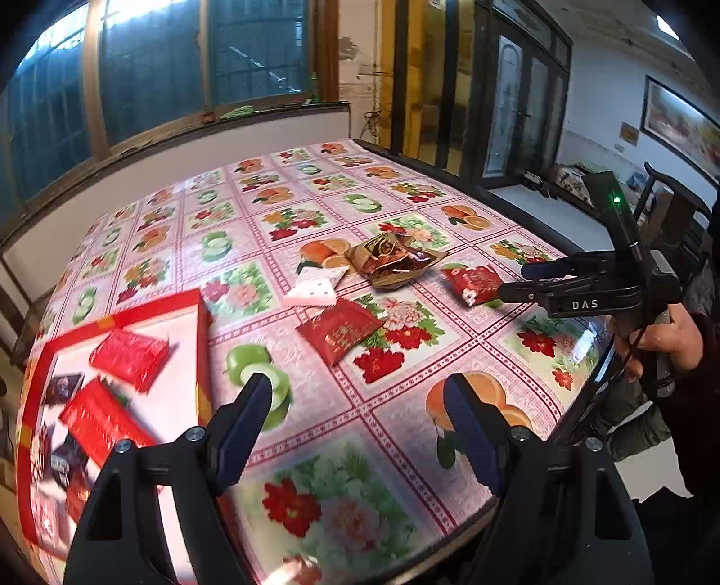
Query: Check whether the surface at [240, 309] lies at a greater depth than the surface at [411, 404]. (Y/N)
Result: Y
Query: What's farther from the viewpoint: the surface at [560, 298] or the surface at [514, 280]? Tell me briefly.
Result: The surface at [514, 280], it's more distant.
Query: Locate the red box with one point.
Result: [198, 342]
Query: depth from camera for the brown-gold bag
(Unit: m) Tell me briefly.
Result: I'd estimate 0.267 m.
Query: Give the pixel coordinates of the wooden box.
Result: I can't spot any wooden box.
